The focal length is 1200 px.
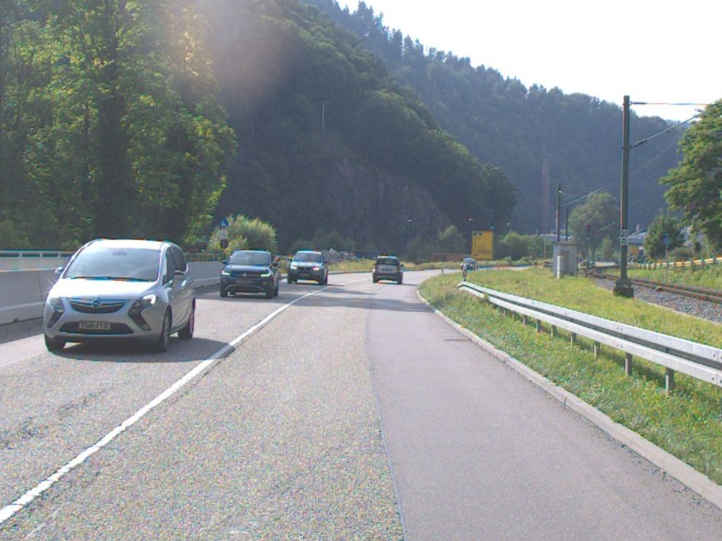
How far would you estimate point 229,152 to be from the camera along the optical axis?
69.7m

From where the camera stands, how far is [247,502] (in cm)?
764

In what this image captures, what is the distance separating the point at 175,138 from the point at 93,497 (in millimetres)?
62525

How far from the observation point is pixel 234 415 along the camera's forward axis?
464 inches

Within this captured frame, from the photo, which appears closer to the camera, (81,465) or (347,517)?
(347,517)

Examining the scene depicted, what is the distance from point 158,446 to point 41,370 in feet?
20.7

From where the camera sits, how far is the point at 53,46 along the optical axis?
5767 centimetres

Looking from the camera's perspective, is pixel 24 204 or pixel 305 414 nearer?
pixel 305 414

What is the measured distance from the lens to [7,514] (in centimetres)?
719

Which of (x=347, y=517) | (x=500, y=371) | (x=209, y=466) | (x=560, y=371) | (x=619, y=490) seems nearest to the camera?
(x=347, y=517)

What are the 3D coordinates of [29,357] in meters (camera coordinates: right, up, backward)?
(-4.70, -1.18, -17.28)

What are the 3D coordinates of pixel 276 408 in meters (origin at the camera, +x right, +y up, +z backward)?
(-0.84, -1.33, -12.18)

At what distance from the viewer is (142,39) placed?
55.2m

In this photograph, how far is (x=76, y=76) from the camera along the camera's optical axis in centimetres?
5585

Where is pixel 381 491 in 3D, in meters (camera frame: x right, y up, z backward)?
(0.13, -1.38, -7.90)

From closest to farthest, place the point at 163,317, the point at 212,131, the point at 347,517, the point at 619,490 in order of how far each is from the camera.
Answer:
the point at 347,517, the point at 619,490, the point at 163,317, the point at 212,131

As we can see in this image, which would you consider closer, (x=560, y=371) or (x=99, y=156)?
(x=560, y=371)

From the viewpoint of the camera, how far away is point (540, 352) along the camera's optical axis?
17420mm

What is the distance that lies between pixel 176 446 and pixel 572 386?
526 cm

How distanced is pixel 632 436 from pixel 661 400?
1.74 metres

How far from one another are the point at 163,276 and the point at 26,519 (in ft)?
42.0

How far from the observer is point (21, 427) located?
35.4ft

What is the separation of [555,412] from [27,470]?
5.41 metres
